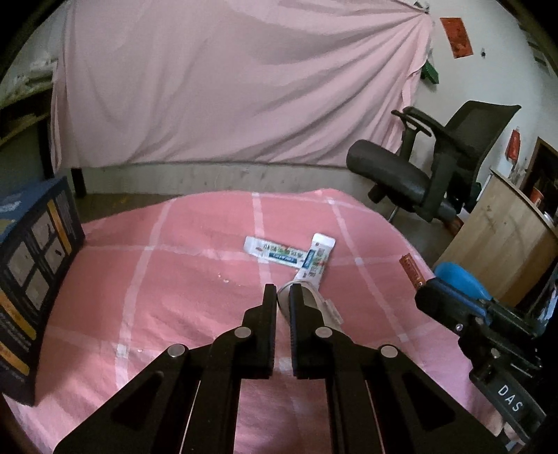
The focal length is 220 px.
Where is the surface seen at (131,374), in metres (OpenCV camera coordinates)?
(-0.089, 0.083, 0.084)

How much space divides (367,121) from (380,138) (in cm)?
14.0

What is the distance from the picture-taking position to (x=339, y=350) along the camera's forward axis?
6.1 centimetres

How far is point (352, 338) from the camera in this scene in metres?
0.142

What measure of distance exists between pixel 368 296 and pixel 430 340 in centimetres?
7.8

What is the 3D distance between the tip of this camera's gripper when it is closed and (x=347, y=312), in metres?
0.072

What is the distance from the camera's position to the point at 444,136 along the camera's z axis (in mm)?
376

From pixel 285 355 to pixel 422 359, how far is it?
118 mm

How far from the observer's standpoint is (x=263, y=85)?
75.3 centimetres

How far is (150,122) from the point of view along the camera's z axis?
72.3 cm

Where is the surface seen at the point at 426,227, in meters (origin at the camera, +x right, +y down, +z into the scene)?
(1.215, -0.070, 1.480)

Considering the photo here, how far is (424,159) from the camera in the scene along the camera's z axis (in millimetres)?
1168

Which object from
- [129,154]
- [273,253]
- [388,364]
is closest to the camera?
[388,364]

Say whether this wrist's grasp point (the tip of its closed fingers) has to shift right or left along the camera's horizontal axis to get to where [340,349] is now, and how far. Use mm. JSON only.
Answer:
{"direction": "right", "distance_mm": 20}

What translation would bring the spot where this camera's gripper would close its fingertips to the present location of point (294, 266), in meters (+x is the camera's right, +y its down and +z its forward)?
(0.013, -0.006, 0.062)

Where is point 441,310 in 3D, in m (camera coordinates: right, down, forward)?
(0.096, 0.045, 0.094)

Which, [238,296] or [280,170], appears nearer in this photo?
[238,296]

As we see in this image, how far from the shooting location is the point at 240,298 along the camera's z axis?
0.154 meters

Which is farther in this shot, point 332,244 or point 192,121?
point 192,121

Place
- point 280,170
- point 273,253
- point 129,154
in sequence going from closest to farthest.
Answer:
point 273,253 < point 129,154 < point 280,170

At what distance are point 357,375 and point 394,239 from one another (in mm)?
266

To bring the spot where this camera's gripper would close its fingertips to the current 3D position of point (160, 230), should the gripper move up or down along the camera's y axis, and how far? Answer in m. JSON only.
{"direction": "up", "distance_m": 0.040}

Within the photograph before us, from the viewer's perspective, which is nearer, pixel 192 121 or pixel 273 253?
pixel 273 253

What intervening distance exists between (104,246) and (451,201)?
1.026 meters

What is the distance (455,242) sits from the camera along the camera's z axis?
0.631 metres

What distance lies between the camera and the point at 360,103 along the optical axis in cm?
84.8

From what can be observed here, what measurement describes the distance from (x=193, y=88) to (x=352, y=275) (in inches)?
36.60
